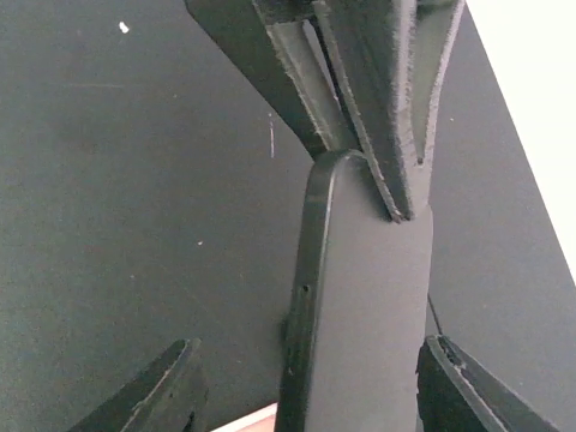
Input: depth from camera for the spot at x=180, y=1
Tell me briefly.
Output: The estimated depth of the spot at x=180, y=1 from the camera is 0.359 m.
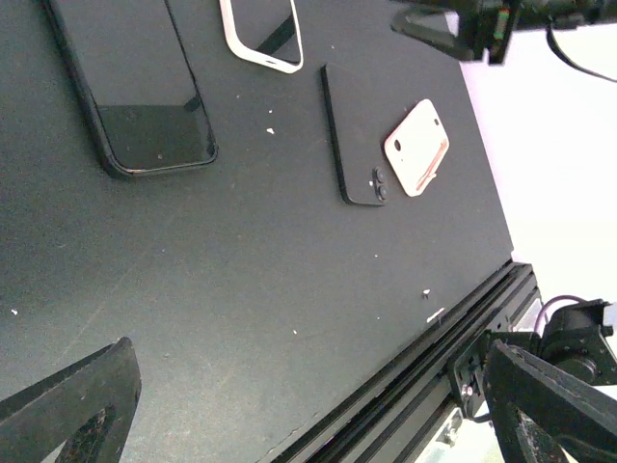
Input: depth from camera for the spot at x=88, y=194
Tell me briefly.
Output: The estimated depth of the spot at x=88, y=194 from the camera is 0.204 m.
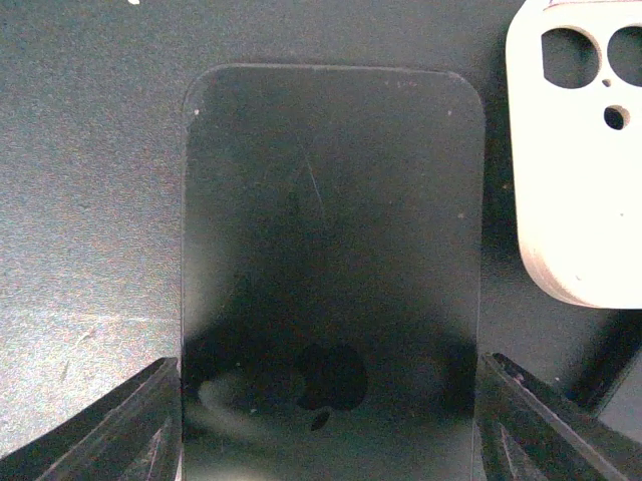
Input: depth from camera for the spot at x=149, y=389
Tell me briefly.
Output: The estimated depth of the spot at x=149, y=389 from the camera is 0.078 m.
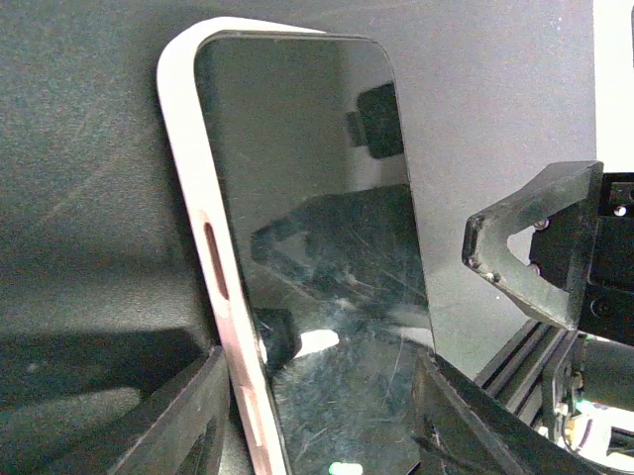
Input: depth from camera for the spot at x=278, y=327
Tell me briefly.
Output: The estimated depth of the spot at x=278, y=327 from the camera is 0.096 m.
